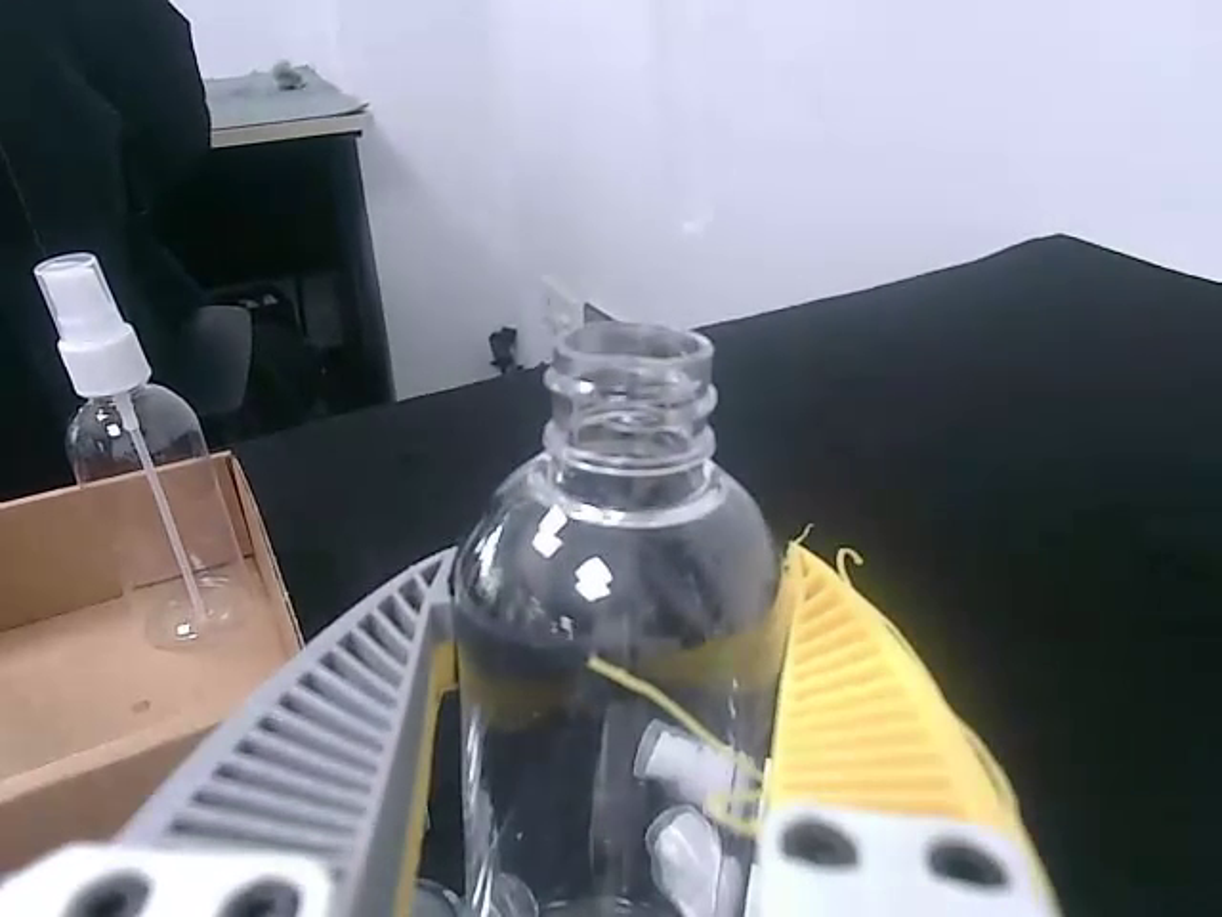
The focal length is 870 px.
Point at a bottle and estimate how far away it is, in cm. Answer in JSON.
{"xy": [621, 621], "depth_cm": 10.3}
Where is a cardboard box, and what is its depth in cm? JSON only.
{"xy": [104, 711], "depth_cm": 30.6}
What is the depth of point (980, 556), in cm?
37.1
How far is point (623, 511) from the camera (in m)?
0.105
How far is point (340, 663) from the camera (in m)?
0.103
